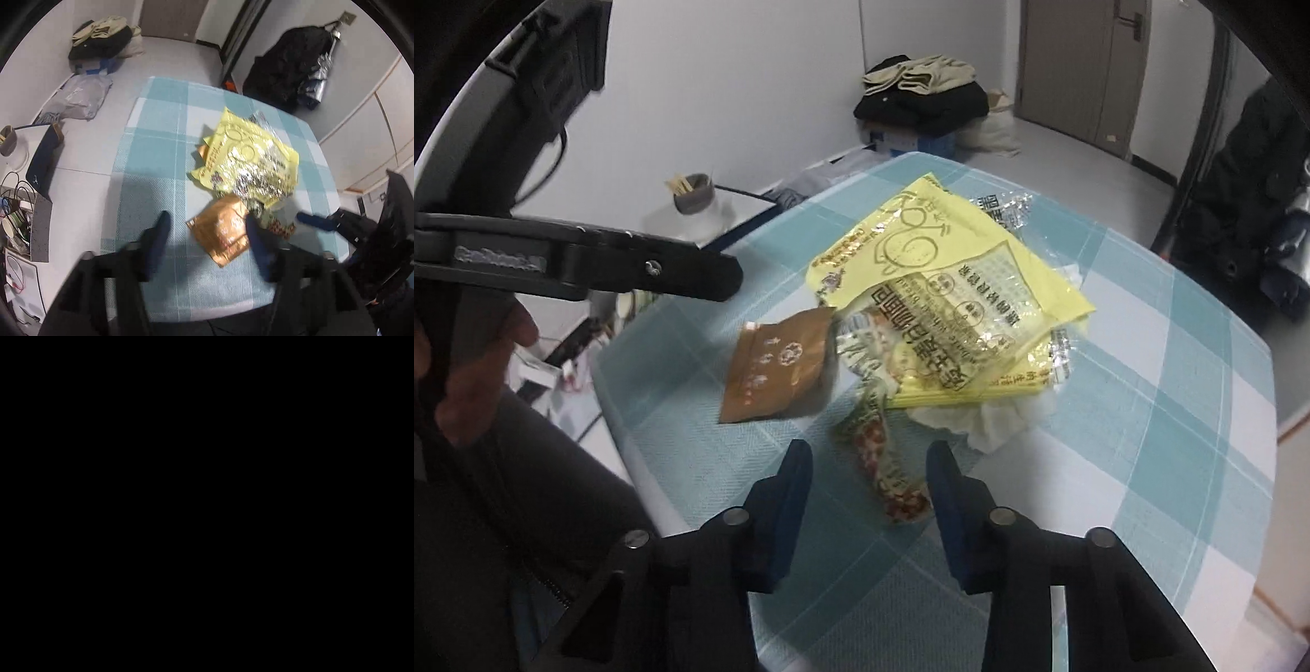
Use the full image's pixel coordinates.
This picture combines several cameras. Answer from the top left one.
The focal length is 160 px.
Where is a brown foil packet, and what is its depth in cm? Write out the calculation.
Location: (225, 230)
Edges: (201, 246), (248, 211)
Apparent size = √((248 - 201)² + (246 - 211)²) = 59 px
Real size ≈ 6.1 cm
Depth = focal length · real size / apparent size = 160 · 6.1 / 59 = 16.5 cm
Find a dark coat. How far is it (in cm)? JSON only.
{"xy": [282, 75], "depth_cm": 39.3}
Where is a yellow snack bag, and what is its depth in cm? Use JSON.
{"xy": [248, 160], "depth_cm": 17.9}
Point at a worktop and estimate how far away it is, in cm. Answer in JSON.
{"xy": [155, 166], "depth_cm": 17.8}
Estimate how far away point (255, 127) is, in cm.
17.6
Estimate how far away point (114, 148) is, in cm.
61.3
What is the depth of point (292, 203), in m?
0.223
